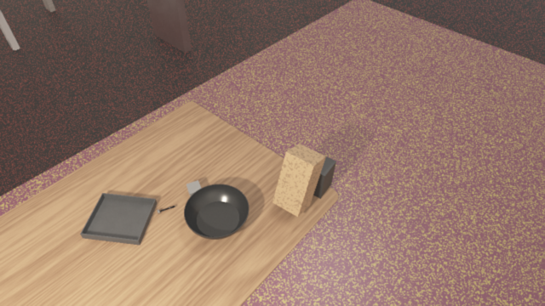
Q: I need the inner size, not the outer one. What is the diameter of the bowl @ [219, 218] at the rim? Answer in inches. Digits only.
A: 4
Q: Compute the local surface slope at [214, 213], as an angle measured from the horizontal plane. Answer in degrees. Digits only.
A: 0
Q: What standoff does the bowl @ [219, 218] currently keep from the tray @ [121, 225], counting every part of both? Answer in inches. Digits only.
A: 2
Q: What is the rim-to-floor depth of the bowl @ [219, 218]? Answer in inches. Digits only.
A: 1
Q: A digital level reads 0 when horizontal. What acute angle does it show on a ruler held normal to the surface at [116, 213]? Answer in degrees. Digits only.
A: 90
